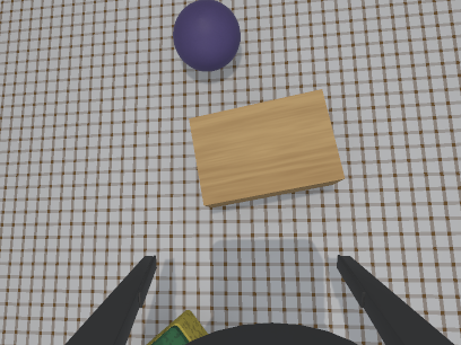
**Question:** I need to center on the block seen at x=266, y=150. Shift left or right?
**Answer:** right

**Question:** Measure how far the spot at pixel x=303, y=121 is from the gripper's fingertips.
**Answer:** 81mm

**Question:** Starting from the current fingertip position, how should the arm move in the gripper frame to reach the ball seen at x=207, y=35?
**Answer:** 21mm left, 115mm up and 50mm forward

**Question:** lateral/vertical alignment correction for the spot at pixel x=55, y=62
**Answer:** 138mm left and 103mm up

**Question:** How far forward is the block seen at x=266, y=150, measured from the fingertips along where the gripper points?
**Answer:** 27mm

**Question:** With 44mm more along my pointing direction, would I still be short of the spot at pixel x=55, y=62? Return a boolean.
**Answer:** true

